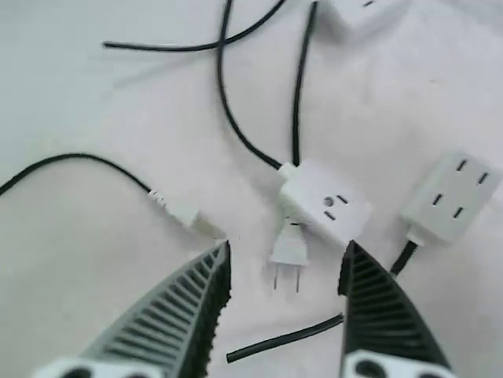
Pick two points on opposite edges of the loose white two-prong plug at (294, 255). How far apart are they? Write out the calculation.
Actual size ~ 2.0 cm
Endpoints: (274, 250), (307, 259)
Size in the image = sqrt((307 - 274)**2 + (259 - 250)**2) = 34 px
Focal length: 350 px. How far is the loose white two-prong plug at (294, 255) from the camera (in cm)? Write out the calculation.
Distance from the camera = focal length * actual size / size in the image = 350 * 2.0 / 34 = 20.6 cm
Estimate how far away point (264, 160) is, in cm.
21.0
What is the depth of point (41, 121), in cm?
24.5
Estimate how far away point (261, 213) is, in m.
0.217
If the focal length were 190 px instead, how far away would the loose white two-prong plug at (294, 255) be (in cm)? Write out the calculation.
Distance from the camera = focal length * actual size / size in the image = 190 * 2.0 / 34 = 11.2 cm
